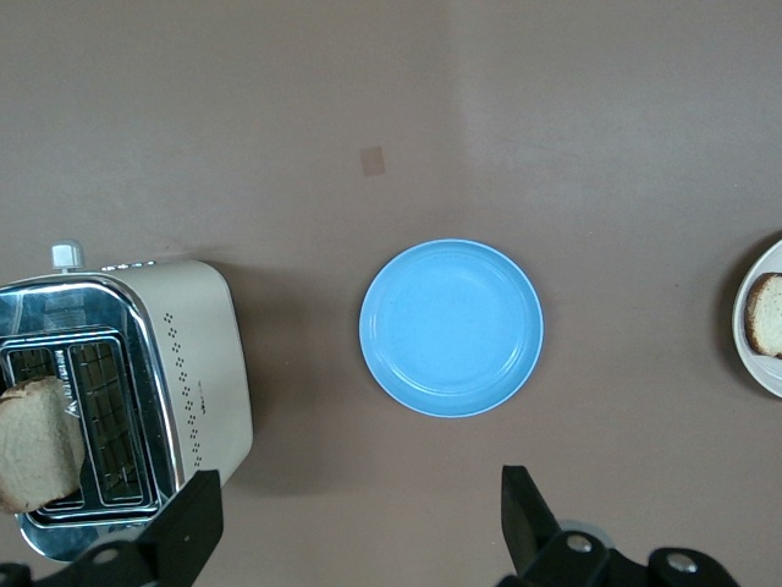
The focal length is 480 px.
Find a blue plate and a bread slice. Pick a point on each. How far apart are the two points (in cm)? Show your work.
Blue plate: at (451, 329), depth ~ 53.0 cm
Bread slice: at (38, 442), depth ~ 37.8 cm
Offset in the image plane ~ 35.9 cm
Depth offset = 53.0 - 37.8 = 15.2 cm
Straight-line distance = sqrt(offset in the image plane**2 + depth offset**2) = sqrt(35.9**2 + 15.2**2) = 39.0 cm
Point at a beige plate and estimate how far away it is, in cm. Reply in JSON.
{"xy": [742, 347], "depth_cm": 50.1}
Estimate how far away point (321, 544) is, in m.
0.592
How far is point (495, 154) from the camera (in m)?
0.505
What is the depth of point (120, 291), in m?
0.368
